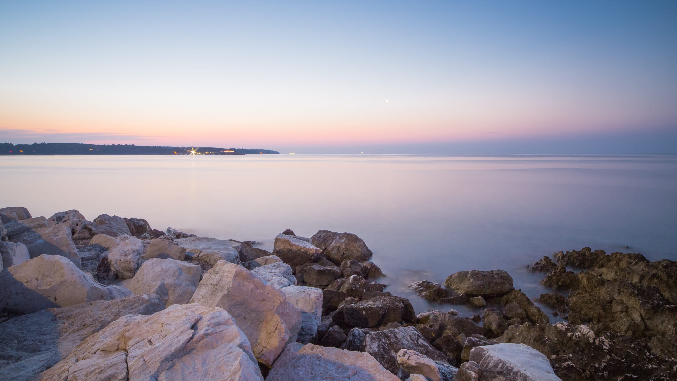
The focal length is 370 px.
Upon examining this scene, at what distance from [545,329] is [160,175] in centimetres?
4583

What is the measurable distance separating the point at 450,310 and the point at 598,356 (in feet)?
11.4

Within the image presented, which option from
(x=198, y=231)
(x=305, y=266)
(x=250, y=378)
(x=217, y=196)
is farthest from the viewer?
(x=217, y=196)

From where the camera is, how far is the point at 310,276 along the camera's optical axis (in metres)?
9.37

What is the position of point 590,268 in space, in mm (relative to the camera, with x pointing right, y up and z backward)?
(7511, -2334, -11208)

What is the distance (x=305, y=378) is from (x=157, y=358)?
4.31ft

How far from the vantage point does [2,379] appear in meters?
2.68

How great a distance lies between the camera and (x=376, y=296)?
7430mm

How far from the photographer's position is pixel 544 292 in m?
9.55

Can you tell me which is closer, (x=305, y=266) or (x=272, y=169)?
(x=305, y=266)

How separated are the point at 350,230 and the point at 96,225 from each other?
32.4 feet

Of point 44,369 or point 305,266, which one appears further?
point 305,266

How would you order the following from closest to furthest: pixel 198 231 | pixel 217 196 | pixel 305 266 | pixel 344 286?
pixel 344 286
pixel 305 266
pixel 198 231
pixel 217 196

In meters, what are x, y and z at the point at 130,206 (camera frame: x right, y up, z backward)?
(-12.39, -0.96, -21.69)

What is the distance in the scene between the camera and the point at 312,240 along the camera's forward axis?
12228 mm

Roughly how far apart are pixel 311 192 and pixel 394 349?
2460cm

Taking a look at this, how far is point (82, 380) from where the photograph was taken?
233cm

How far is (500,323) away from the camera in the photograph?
6771mm

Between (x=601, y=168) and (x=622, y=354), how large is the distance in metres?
73.6

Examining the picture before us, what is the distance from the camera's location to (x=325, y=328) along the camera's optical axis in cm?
550

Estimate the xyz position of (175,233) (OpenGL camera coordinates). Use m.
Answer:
(-5.30, -1.40, -11.82)

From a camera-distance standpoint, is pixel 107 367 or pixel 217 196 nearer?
pixel 107 367

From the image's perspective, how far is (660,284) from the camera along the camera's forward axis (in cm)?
809
